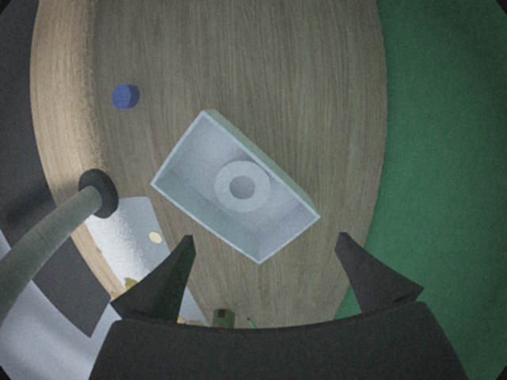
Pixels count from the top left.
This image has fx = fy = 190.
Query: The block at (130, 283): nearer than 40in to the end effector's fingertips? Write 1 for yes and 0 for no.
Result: 1
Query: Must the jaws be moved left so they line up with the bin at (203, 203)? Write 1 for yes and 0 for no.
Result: 1
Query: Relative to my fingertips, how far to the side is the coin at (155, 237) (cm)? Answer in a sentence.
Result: Laterally, the coin at (155, 237) lies away from the gripper tips by 17.4cm to the left.
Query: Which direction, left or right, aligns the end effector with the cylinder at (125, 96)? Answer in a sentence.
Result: With respect to the fingers, the cylinder at (125, 96) is located on the left.
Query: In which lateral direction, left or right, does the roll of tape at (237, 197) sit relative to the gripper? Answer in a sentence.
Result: In this image, the roll of tape at (237, 197) sits on the gripper's left.
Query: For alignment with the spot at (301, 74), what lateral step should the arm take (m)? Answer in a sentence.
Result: I need to move sideways to line up with the spot at (301, 74), and the move is 0.051m to the right.
